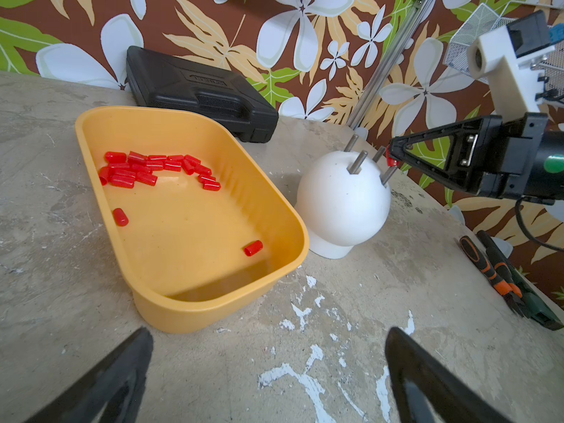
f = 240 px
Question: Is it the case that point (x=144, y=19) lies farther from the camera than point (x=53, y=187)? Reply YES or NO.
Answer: YES.

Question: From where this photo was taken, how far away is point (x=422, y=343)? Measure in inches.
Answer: 11.5

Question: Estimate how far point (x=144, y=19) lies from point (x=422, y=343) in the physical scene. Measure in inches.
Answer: 24.4

